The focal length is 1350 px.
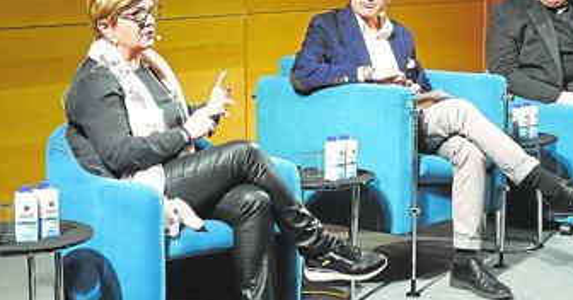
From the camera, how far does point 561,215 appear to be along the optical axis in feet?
20.0

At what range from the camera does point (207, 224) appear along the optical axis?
13.2 feet

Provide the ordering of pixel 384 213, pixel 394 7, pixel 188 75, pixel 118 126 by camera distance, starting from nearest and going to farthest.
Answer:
pixel 118 126 → pixel 384 213 → pixel 188 75 → pixel 394 7

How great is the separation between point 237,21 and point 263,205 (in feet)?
8.97

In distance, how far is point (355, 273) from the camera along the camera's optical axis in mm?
4328

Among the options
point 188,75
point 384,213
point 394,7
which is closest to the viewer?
point 384,213

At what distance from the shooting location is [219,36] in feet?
21.4

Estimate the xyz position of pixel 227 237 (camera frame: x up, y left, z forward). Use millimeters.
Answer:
(-264, 177, 4046)

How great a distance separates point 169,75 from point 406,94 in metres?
1.01

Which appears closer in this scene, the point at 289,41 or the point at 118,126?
the point at 118,126

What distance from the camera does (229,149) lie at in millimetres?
4021

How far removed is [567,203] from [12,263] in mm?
2179

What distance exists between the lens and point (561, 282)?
16.9 feet

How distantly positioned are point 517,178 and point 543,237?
1.02 metres

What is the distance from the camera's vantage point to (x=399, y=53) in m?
5.43

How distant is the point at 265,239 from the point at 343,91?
1.22 metres

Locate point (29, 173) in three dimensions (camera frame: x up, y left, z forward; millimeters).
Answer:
(-98, 1092, 5706)

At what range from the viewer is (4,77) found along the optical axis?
553cm

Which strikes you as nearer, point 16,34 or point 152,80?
point 152,80

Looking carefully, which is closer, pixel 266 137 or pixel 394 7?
pixel 266 137

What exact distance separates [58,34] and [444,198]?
178cm

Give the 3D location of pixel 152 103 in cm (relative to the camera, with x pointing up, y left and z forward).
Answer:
(14, 41, 413)

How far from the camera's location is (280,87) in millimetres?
5309
